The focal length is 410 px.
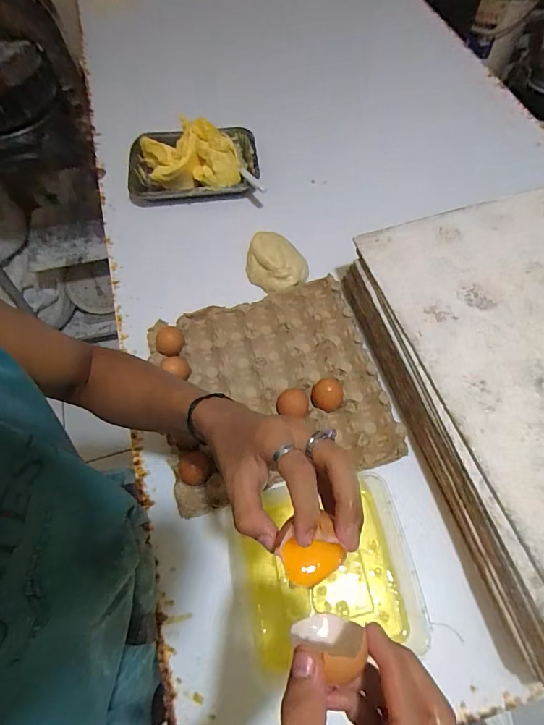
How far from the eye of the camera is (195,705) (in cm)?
46.3

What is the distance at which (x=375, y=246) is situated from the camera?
2.057 ft

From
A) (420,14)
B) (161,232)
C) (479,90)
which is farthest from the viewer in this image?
(161,232)

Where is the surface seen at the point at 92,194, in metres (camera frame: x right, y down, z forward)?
(-0.633, -0.592, 1.442)

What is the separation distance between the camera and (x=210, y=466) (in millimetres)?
541

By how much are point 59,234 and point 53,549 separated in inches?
53.09

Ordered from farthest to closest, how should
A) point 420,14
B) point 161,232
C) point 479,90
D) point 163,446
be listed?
point 161,232, point 420,14, point 479,90, point 163,446

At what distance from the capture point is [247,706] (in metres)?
0.46

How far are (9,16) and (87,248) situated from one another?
0.61m

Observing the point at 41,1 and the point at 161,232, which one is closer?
the point at 41,1

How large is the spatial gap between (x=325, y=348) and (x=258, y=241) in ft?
0.73

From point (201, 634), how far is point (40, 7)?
125.2 cm

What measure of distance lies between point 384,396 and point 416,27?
118.3 cm

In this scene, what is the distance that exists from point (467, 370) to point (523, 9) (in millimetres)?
1746

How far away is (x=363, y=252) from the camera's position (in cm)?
62.1

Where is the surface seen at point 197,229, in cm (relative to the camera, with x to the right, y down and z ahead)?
(-30.5, -54.6, 167.5)

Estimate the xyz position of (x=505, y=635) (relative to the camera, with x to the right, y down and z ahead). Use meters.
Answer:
(0.277, 0.324, 0.483)

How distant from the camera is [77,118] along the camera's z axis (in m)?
1.04

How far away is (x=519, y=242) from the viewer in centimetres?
61.9

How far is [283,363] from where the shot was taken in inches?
24.50

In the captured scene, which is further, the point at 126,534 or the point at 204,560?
the point at 204,560

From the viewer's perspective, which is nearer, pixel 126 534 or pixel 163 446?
pixel 126 534

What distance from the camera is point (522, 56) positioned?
1589mm
